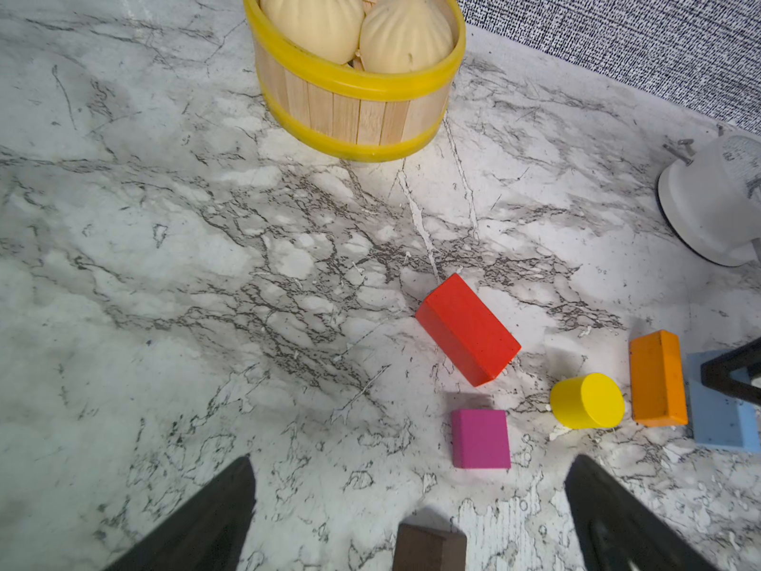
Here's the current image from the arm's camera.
Please state whether the red brick seen at (473,338) is down or up from the brown block seen at (429,550) in the image frame. Up
Which way, up or down in the image, would the narrow orange block seen at (657,379) have to slide to end up at the brown block seen at (429,550)? Down
Is the brown block seen at (429,550) positioned on the left of my jaws? True or false? False
